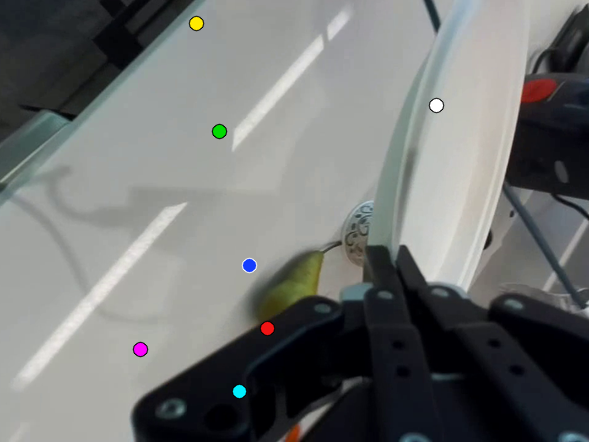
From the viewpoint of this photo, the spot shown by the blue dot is 19.2 inches away.
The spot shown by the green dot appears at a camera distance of 17.0 inches.
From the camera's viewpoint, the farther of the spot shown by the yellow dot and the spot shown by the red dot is the spot shown by the yellow dot.
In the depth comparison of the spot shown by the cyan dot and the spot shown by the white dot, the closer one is the spot shown by the cyan dot.
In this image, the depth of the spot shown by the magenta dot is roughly 17.1 inches.
